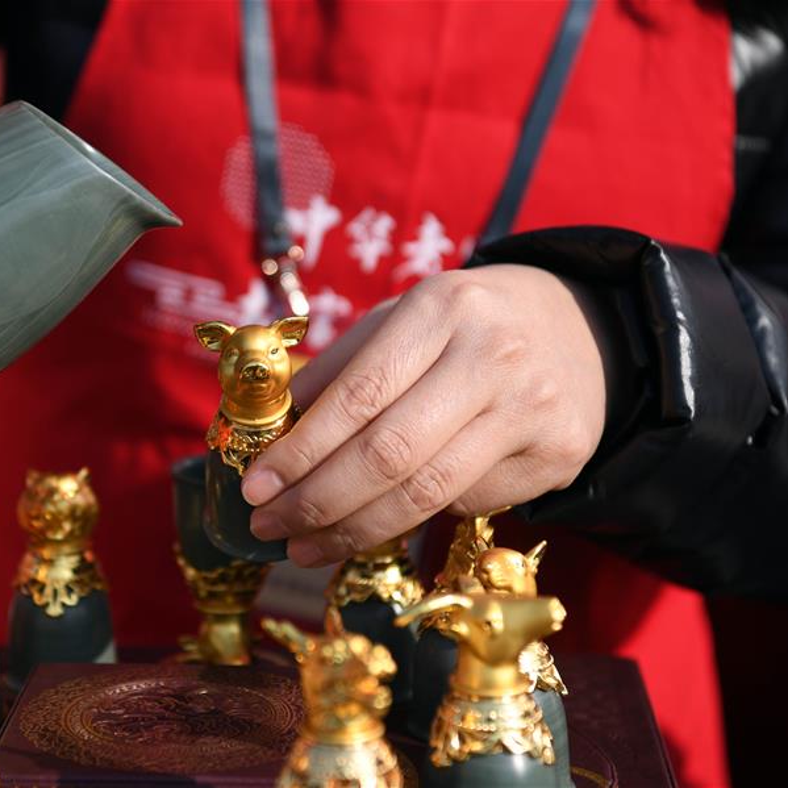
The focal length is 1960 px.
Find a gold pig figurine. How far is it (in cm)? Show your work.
Position in the image: (245, 424)
Opposite edges: (232, 555), (258, 326)
Span in pixels = √((258 - 232)² + (555 - 326)²) = 230 px
Actual span ≈ 7.9 cm
Distance = focal length × actual span / span in pixels = 1960 × 7.9 / 230 = 67.3 cm
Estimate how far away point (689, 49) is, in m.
0.902
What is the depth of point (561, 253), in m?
0.745
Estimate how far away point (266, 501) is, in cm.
66.4
